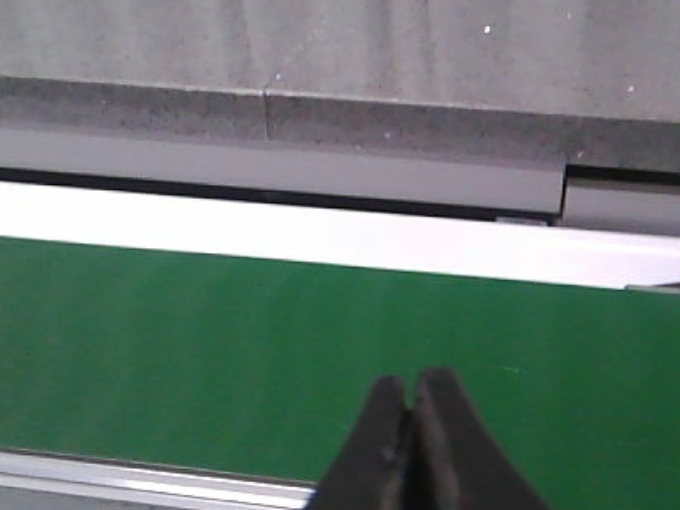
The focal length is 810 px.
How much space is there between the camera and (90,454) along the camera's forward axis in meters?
0.350

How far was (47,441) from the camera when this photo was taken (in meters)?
0.358

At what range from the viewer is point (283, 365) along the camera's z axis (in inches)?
15.37

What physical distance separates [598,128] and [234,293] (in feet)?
0.926

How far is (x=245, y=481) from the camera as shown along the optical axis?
33.7 cm

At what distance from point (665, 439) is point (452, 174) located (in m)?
0.307

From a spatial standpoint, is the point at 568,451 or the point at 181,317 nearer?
the point at 568,451

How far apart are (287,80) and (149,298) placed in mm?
238

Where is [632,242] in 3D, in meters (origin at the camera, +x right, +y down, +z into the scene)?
(0.216, -0.009, 0.589)

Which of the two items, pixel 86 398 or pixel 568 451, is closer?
pixel 568 451

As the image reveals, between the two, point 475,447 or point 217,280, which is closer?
point 475,447

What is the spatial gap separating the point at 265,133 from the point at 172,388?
0.911 ft

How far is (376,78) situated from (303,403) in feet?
1.033

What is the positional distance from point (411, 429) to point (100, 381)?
1.037ft

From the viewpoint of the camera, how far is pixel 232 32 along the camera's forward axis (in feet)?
2.295

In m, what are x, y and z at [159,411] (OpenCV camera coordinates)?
(-0.078, 0.068, 0.369)

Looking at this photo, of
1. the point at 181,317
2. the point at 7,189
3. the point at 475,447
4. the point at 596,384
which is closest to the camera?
the point at 475,447

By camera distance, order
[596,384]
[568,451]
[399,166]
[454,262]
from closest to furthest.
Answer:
[568,451] < [596,384] < [454,262] < [399,166]

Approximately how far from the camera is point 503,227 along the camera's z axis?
0.610 metres

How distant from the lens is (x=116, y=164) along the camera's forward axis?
667 mm

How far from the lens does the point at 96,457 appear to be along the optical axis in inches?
13.73

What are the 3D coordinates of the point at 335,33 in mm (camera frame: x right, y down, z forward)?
(-4, -190, 696)

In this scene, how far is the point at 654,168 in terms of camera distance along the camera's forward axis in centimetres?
55.8
